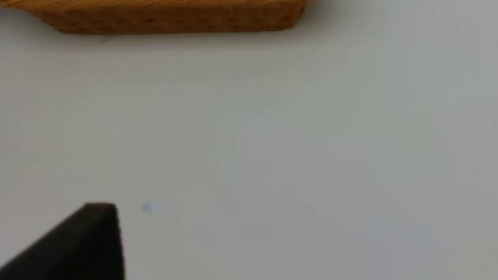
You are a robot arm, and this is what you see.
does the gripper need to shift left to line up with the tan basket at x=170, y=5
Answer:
Yes
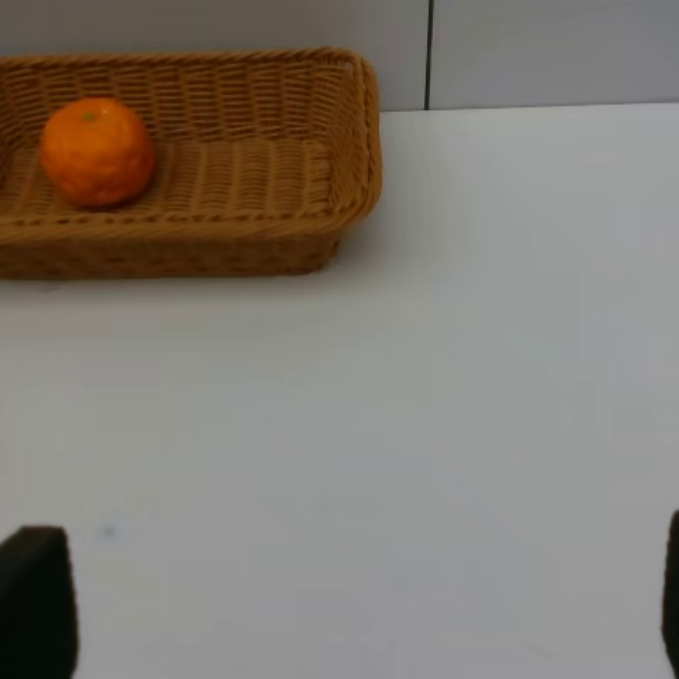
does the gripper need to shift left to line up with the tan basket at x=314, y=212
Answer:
Yes
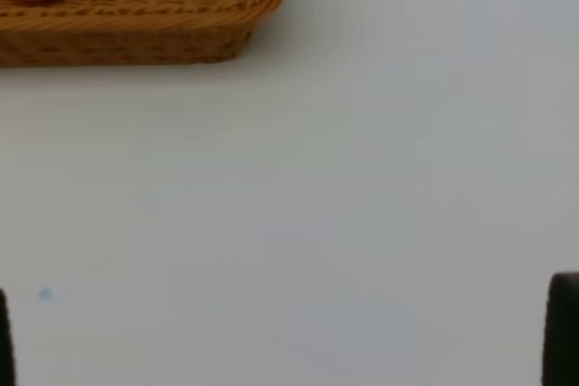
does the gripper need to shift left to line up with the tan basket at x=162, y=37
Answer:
Yes
